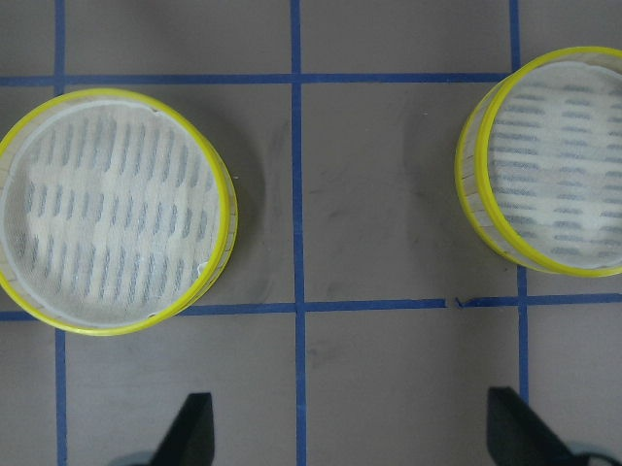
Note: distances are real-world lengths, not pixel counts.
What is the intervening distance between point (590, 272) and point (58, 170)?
512 mm

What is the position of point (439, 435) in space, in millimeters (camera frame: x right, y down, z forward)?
(130, 217, 473)

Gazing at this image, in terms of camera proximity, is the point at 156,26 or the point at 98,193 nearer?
the point at 98,193

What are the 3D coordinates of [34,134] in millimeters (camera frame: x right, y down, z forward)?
(-259, -88, 411)

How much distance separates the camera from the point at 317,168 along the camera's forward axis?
469mm

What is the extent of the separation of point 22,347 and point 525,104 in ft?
1.860

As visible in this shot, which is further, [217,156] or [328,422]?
[328,422]

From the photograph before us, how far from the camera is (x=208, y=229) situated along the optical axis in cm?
43.3

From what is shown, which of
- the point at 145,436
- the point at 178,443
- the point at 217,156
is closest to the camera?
the point at 178,443

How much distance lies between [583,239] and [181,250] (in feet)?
1.334

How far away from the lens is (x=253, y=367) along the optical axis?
1.524 feet

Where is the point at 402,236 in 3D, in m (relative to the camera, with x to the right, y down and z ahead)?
(0.091, 0.007, 0.474)

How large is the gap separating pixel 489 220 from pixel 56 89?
1.478ft

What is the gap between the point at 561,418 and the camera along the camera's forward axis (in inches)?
18.85

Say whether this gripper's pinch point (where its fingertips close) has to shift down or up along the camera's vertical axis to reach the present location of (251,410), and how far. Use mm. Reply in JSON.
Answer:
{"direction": "down", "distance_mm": 127}

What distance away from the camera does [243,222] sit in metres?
0.465

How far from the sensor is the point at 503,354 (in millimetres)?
477

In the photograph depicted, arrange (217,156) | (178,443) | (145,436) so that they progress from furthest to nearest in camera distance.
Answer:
1. (145,436)
2. (217,156)
3. (178,443)

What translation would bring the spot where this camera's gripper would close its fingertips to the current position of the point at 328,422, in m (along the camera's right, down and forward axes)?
(0.002, 0.141, 0.308)

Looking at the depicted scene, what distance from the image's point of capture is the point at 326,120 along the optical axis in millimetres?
470

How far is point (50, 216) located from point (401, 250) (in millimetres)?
349

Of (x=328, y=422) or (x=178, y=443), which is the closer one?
(x=178, y=443)

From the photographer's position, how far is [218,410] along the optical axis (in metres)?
0.463

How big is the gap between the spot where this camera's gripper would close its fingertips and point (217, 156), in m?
0.318

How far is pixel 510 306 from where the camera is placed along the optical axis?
478mm

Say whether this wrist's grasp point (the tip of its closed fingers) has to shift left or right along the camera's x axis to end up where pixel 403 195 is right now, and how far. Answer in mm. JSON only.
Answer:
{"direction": "right", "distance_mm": 81}

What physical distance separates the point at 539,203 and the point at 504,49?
0.560 ft
